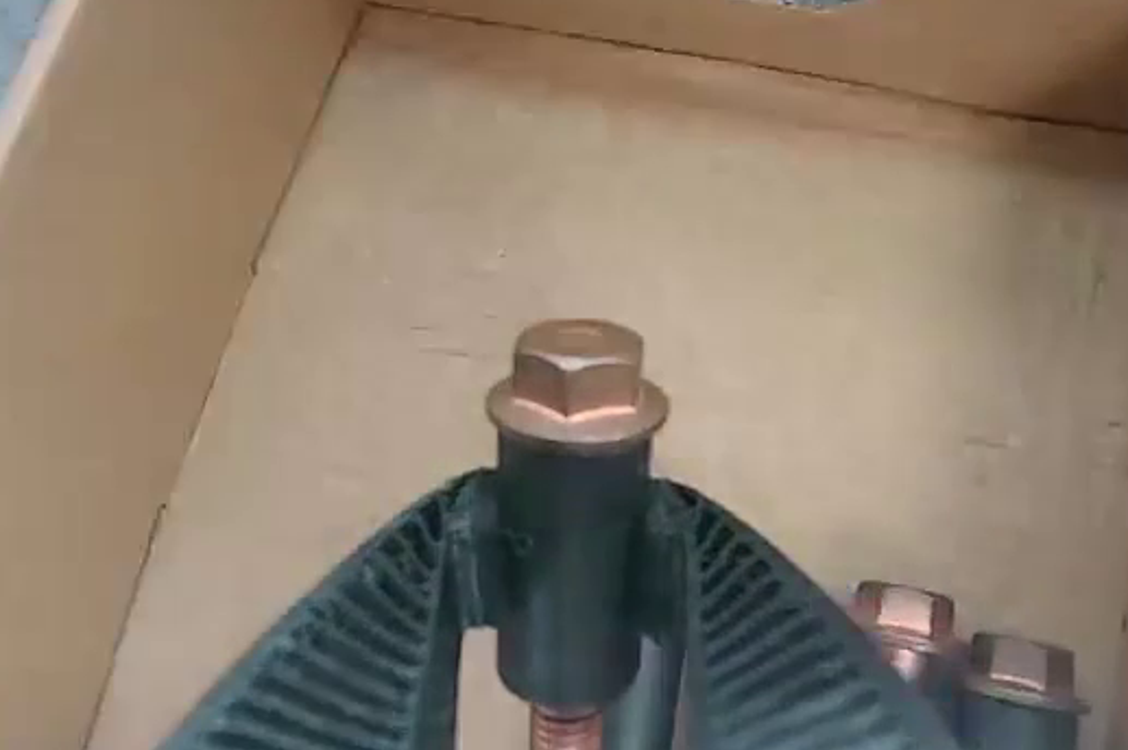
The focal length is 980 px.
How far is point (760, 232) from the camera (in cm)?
20.6
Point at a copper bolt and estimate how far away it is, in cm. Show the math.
Location: (579, 380)
Edges: (510, 369), (668, 403)
Span in the image = sqrt((668 - 510)**2 + (403 - 369)**2) = 162 px
Actual span ~ 1.9 cm
Distance = focal length * actual span / span in the image = 980 * 1.9 / 162 = 11.5 cm
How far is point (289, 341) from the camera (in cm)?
21.4
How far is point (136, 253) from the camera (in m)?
0.187
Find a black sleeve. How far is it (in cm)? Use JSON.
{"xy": [566, 591], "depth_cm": 11.8}
